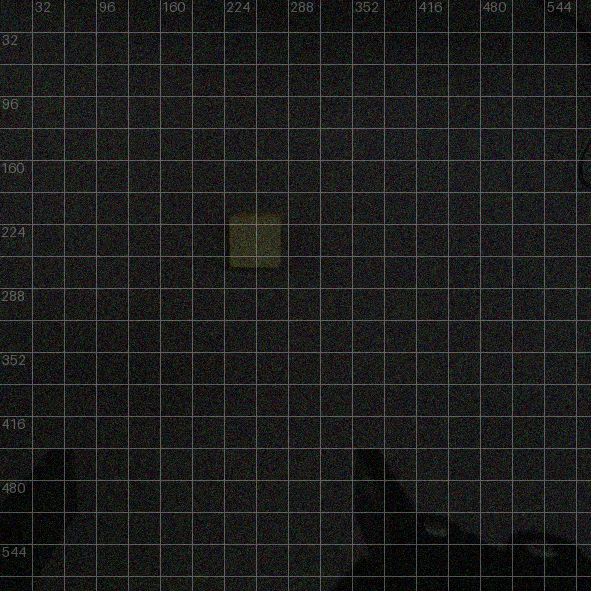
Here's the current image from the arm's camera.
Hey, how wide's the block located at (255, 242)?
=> Approximately 54 millimetres.
